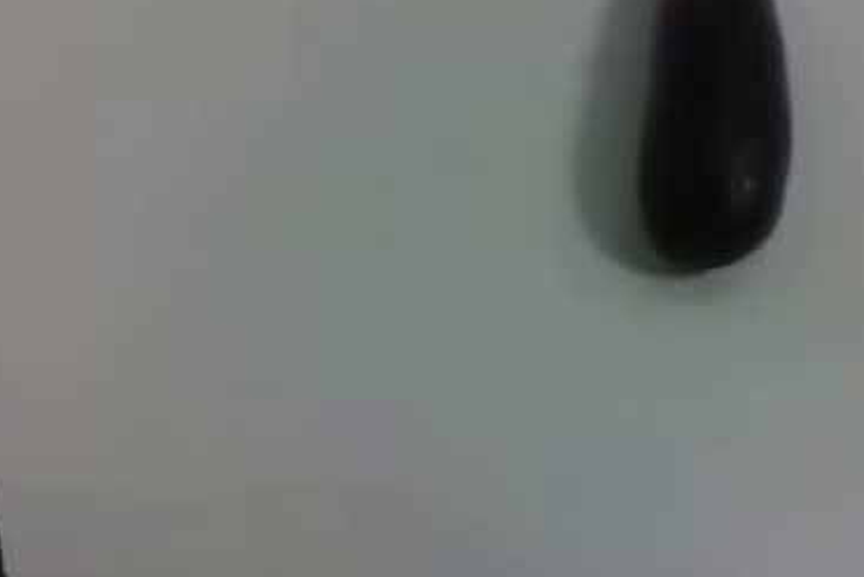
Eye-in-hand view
**Estimate the left/right move needed to align the gripper with the eggplant located at x=718, y=124. No need to be exact.**
0.05 metres to the right.

**How far past the fingertips, in the pointing direction, is the eggplant located at x=718, y=124? No need to be exact.**
About 0.28 metres.

